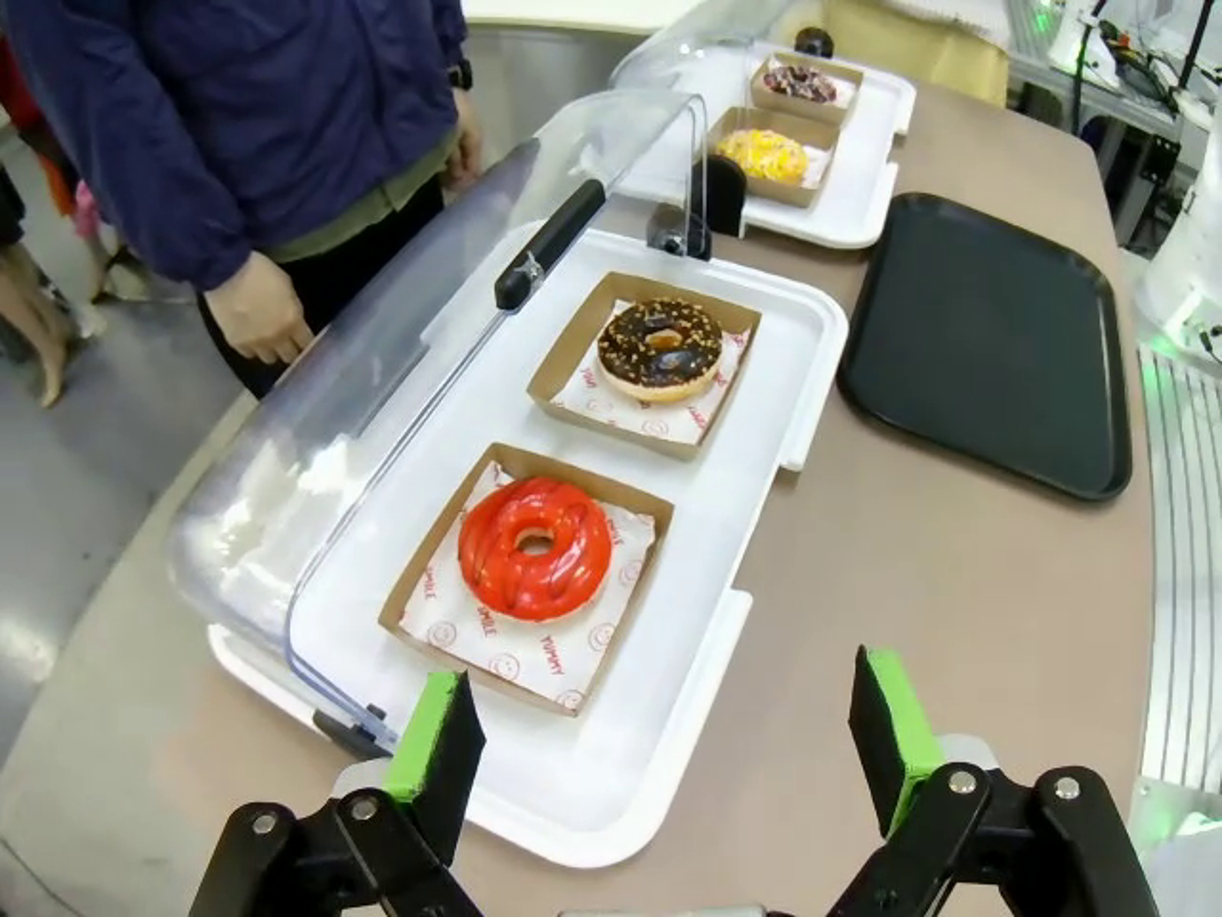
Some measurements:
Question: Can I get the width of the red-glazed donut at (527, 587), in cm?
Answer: The true width of the red-glazed donut at (527, 587) is 9.1 centimetres.

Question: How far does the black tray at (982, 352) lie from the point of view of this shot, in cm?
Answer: In camera coordinates, the black tray at (982, 352) has a depth of 53.5 centimetres.

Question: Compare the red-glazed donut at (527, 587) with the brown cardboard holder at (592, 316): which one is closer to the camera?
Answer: The nearer to the camera, of the red-glazed donut at (527, 587) and the brown cardboard holder at (592, 316), is the red-glazed donut.

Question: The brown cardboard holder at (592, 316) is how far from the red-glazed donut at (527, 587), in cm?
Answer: The actual distance between the red-glazed donut at (527, 587) and the brown cardboard holder at (592, 316) is close to 24.1 centimetres.

